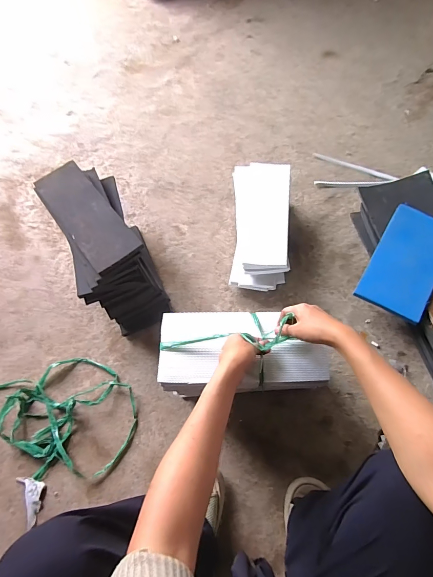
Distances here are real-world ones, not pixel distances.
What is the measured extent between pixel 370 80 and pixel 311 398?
1.06 metres

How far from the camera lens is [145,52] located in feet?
4.35

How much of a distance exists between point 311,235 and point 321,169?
21.8cm

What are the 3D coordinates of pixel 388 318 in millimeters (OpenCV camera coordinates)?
(427, 79, 753)

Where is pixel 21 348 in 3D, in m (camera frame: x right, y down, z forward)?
(-0.461, 0.154, 0.804)

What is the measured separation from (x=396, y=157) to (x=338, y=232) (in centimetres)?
32.8

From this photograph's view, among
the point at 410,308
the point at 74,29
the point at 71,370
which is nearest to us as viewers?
the point at 410,308

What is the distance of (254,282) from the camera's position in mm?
764

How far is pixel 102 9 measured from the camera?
59.91 inches

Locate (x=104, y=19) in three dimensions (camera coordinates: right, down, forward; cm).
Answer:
(-41.3, -100.5, 147.6)

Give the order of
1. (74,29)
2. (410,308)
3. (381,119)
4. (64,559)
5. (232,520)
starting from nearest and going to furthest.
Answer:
(64,559) → (232,520) → (410,308) → (381,119) → (74,29)

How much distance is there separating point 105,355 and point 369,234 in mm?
726

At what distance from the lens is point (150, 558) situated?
21.8cm

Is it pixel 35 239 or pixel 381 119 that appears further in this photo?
pixel 381 119

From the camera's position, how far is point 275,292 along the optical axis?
0.80 metres

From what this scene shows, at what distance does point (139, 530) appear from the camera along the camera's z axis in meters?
0.26

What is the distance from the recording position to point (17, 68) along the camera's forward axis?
1.41 m

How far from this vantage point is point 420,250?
0.75 m

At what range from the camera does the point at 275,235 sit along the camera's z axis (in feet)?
2.54

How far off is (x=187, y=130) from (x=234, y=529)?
110.6 centimetres

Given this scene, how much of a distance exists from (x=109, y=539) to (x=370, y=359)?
0.34 meters

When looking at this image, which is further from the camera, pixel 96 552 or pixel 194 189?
pixel 194 189
